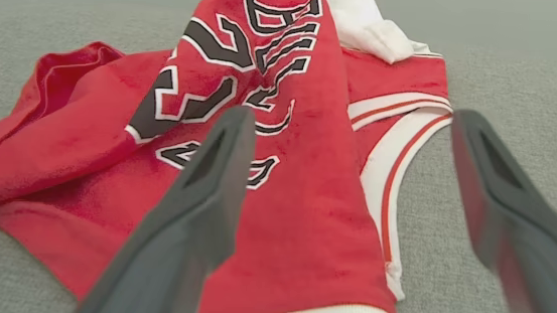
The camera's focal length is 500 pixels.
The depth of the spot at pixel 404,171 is 27.8 centimeters.
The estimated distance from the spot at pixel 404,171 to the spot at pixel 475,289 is 7.6 centimeters.
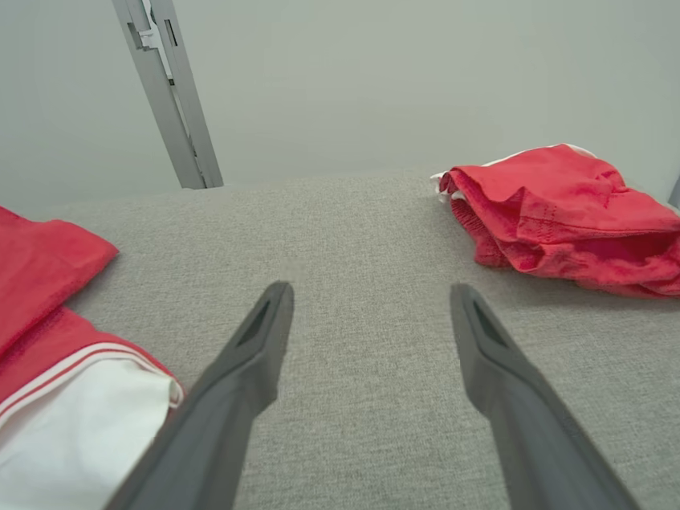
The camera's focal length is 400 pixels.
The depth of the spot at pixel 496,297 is 24.3 centimeters.
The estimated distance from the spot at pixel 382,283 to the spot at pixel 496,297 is 7.2 centimeters.
